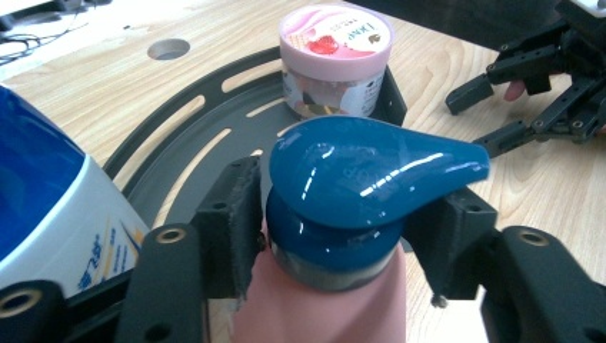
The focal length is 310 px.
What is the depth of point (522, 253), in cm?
6.2
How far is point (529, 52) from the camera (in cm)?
26.8
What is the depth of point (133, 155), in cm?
25.6
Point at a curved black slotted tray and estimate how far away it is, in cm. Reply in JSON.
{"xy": [255, 129], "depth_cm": 28.5}
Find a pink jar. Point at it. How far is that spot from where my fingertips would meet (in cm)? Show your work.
Where the fingertips would meet: at (329, 192), depth ≈ 11.4 cm
Pink jar: at (335, 36), depth ≈ 25.5 cm
Forward = object depth - fingertip depth = 25.5 - 11.4 = 14.1 cm
Right of the fingertips ≈ 1.7 cm
Down from the fingertips ≈ -11.9 cm
Distance = √(forward² + right² + down²) = √(14.1² + 1.7² + (-11.9)²) = 18.5 cm
